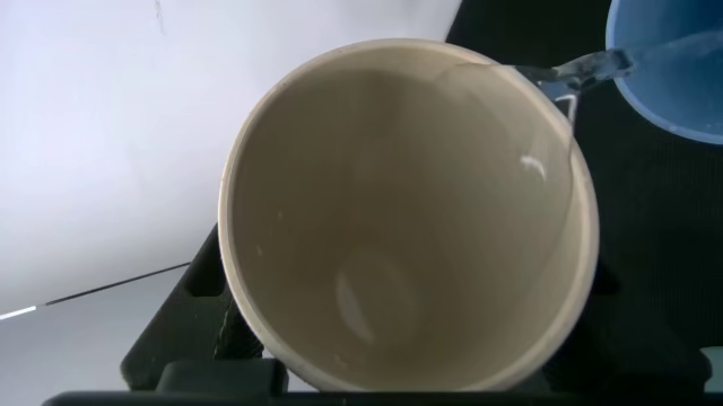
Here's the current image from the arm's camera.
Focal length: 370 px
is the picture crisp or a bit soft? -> a bit soft and grainy
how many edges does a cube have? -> twelve edges
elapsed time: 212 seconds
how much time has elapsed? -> 212 seconds have elapsed.
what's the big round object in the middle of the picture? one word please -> cup
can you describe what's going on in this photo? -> a beige cup fills the middle of the view, seen from above so you can look down into it, with dark gripper parts around the bottom. clear liquid seems to be pouring toward it from a blue cup at the upper right. the left side is a plain, shiny white surface and the right side is mostly black.
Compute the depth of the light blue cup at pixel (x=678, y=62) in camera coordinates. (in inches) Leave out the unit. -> 5
